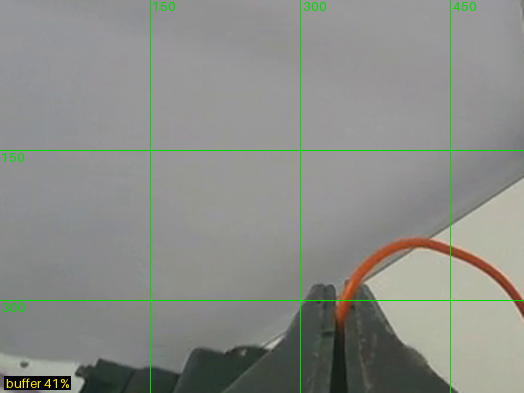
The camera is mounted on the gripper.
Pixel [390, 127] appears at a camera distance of 36.2 inches.
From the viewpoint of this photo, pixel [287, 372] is 3.7 inches away.
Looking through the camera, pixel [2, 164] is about 29.7 inches away.
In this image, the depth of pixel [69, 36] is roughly 28.7 inches.
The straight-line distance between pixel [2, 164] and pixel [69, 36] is 5.9 inches.
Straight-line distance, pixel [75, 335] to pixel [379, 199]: 17.0 inches.
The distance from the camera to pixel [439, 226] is 39.8 inches.
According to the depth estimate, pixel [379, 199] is 37.8 inches from the camera.
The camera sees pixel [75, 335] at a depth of 34.1 inches.
